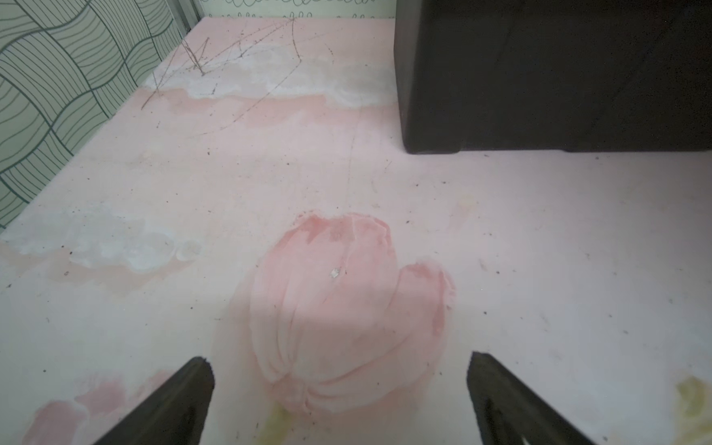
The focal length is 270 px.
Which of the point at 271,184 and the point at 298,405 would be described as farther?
the point at 271,184

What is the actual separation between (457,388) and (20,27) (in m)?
0.42

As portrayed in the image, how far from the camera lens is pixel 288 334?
144 mm

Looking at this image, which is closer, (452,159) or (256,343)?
(256,343)

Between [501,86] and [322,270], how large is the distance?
144 millimetres

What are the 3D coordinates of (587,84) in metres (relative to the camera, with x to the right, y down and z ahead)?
(0.129, -0.073, 0.160)

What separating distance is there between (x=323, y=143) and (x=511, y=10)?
0.14 meters

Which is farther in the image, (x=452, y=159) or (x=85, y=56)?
(x=85, y=56)

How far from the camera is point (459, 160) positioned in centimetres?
20.6

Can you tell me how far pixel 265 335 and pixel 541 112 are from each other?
0.21m

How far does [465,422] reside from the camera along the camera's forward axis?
12.5cm

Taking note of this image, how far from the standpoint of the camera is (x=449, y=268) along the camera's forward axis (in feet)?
0.53

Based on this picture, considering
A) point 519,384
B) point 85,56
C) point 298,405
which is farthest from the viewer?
point 85,56

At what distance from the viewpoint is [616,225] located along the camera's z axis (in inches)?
6.91

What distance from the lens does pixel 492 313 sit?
14.9cm

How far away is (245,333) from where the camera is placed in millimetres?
144

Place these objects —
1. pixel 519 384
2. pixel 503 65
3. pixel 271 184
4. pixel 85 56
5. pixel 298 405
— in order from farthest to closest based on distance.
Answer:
pixel 85 56 → pixel 271 184 → pixel 503 65 → pixel 298 405 → pixel 519 384

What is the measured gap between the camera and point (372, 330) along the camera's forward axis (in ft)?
0.47

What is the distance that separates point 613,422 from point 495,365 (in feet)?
0.28

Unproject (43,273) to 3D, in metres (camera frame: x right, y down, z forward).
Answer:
(-0.201, 0.030, 0.163)

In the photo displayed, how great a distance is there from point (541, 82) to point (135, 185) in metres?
0.28

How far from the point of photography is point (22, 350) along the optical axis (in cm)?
13.9

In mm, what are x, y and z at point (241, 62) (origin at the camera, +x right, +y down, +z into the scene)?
(-127, -164, 289)
